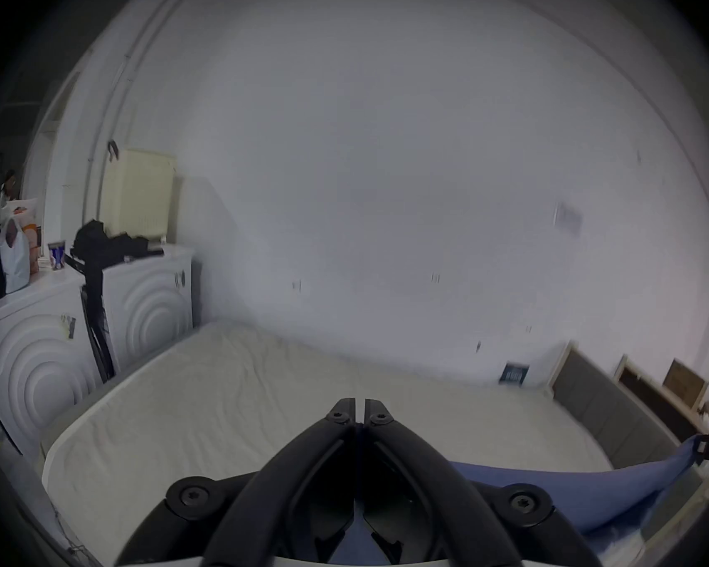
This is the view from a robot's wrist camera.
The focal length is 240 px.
Prompt: Length of the straight line joining the spot at [403, 252] and the spot at [510, 116]?
A. 43.3cm
B. 9.4cm
C. 93.0cm
D. 20.1cm
Response: C. 93.0cm

Prompt: Length of the straight line joining the spot at [355, 329] and the spot at [437, 140]?
A. 189.8cm
B. 99.2cm
Response: B. 99.2cm

Prompt: Length of the straight line joining the spot at [449, 378] and the spot at [200, 273]?
A. 153.6cm
B. 307.5cm
Response: A. 153.6cm

